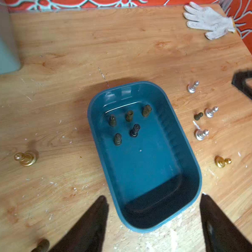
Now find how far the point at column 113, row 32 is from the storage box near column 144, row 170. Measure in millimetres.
around 365mm

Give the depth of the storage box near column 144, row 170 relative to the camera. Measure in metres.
around 0.305m

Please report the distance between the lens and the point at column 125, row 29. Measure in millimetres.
around 419mm

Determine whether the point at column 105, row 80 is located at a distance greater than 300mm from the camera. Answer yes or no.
yes

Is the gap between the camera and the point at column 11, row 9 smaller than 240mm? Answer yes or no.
no

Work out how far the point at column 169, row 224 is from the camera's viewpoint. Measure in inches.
around 11.1in

